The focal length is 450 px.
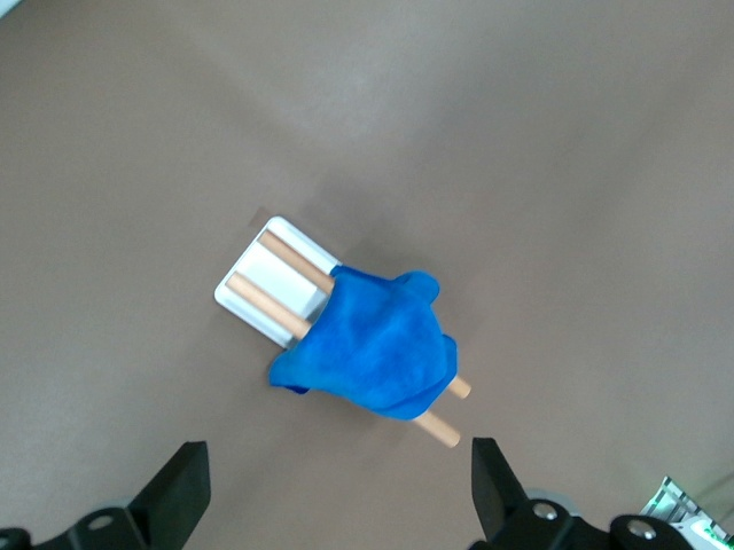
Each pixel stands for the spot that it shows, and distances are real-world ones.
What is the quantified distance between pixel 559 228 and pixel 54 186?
1.793 ft

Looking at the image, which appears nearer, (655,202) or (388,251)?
(388,251)

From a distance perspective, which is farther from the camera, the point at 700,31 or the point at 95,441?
the point at 700,31

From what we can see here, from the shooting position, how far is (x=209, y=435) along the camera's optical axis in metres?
0.456

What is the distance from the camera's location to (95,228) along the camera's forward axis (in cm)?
41.7

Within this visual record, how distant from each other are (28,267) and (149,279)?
103 millimetres

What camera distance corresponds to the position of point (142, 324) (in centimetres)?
43.3

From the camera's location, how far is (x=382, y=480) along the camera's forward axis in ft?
1.676

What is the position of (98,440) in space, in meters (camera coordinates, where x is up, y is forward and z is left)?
(-0.156, 0.429, 0.265)

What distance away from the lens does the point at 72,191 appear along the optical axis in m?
0.410

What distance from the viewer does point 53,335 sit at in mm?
413

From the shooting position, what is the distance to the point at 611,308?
58.2cm

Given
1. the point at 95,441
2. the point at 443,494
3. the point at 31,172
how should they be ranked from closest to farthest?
the point at 31,172 < the point at 95,441 < the point at 443,494

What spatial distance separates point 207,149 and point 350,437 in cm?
34.1

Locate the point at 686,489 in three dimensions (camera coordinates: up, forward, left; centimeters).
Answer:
(-30.4, 63.7, -45.7)

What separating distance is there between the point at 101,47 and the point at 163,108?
0.238 feet

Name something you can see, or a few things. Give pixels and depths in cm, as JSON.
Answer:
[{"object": "towel", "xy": [373, 354], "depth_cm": 35.0}, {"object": "rack", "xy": [258, 297], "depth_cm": 32.7}]

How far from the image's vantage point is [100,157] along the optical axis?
1.358 ft
